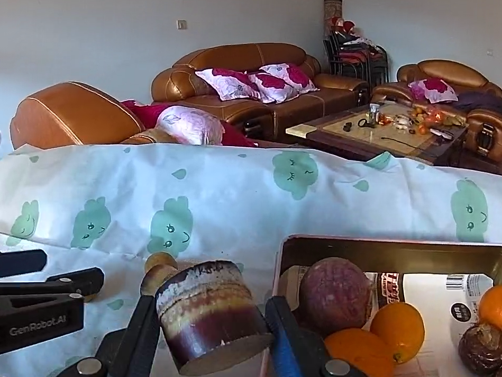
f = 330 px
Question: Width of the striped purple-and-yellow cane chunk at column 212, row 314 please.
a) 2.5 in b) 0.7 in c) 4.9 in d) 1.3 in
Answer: d

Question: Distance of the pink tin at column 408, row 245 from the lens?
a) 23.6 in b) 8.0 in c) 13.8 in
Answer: b

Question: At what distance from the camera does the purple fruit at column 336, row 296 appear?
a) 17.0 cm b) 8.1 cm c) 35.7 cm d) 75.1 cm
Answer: a

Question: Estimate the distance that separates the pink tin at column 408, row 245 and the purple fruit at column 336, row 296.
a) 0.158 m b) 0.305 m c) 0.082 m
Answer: c

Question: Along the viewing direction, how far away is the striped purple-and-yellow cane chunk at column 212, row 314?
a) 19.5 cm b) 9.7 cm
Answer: b

